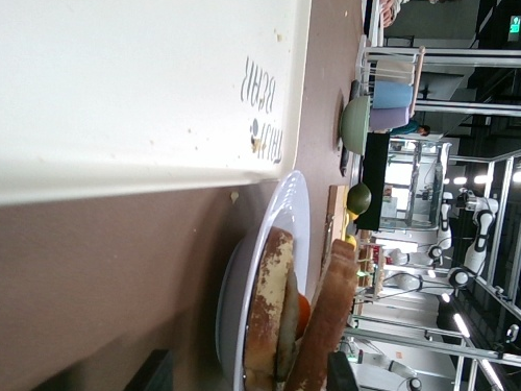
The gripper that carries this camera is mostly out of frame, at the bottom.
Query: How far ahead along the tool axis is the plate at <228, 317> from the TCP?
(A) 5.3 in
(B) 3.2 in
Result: B
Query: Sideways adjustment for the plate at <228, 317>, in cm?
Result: 1.8 cm to the left.
